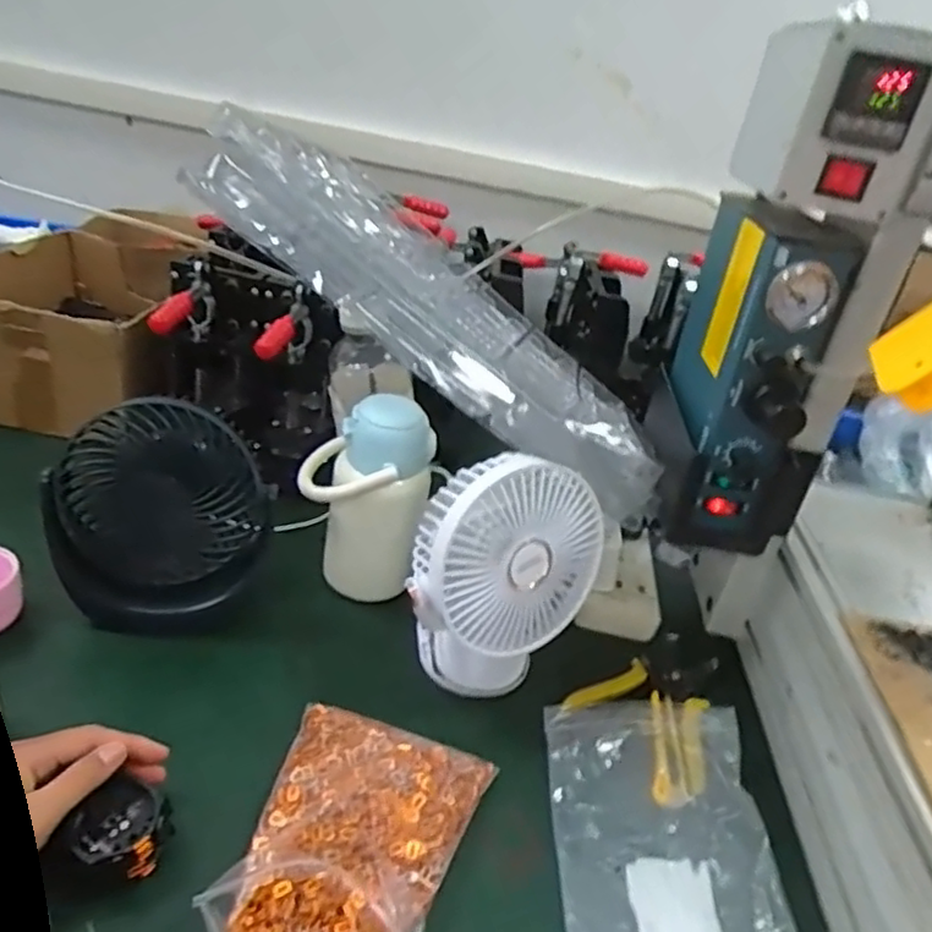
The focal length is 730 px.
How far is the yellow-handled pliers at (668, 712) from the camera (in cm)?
60.2
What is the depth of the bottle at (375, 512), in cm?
63.8
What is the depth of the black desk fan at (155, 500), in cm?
57.3
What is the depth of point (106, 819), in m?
0.416
